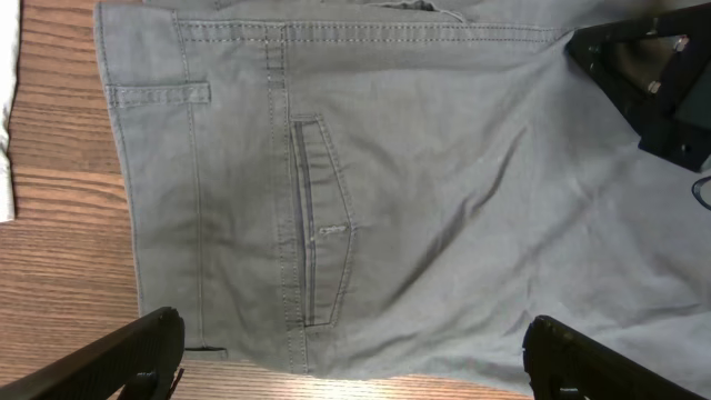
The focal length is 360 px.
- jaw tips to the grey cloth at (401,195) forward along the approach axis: 15.4 cm.
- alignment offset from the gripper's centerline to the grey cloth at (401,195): Right 3.1 cm; down 3.3 cm.
